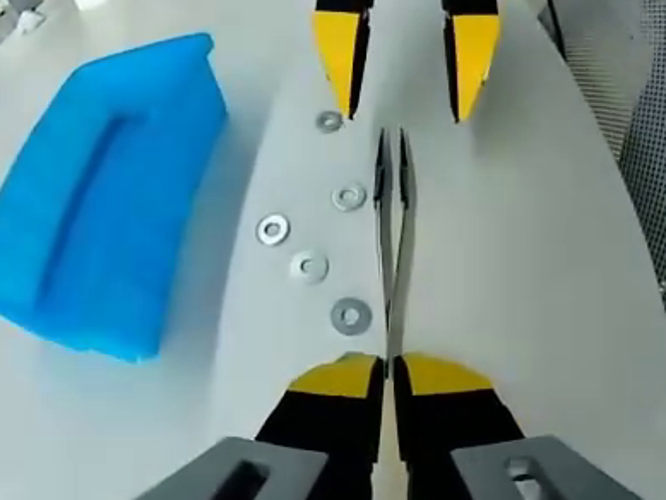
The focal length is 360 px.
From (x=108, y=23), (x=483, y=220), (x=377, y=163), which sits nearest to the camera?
(x=483, y=220)

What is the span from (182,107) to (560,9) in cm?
29.5

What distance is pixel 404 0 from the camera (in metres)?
0.246

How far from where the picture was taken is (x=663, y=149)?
0.144 metres

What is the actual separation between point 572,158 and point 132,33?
424 mm

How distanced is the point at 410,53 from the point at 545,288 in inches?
6.75

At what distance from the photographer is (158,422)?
0.132 meters

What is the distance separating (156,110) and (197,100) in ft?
0.211

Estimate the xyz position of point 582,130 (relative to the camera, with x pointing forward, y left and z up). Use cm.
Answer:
(16.2, -14.2, 6.4)

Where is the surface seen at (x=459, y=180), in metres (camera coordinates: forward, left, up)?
(0.161, -0.060, 0.032)

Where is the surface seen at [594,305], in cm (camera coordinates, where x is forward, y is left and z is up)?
(12.3, -10.8, -2.8)

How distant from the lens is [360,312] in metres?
0.141

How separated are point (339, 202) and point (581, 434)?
146mm

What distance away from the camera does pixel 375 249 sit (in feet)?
0.501

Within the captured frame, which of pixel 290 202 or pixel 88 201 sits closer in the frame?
pixel 290 202

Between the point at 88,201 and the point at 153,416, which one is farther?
the point at 88,201

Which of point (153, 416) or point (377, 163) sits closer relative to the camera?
point (153, 416)

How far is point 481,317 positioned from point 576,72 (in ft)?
0.721

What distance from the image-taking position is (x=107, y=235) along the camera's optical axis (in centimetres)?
17.8

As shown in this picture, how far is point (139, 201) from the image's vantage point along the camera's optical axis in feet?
0.436

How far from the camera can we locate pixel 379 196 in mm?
164

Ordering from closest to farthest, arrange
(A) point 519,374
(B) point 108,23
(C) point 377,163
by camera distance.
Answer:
(A) point 519,374
(C) point 377,163
(B) point 108,23

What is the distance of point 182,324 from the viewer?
150 millimetres
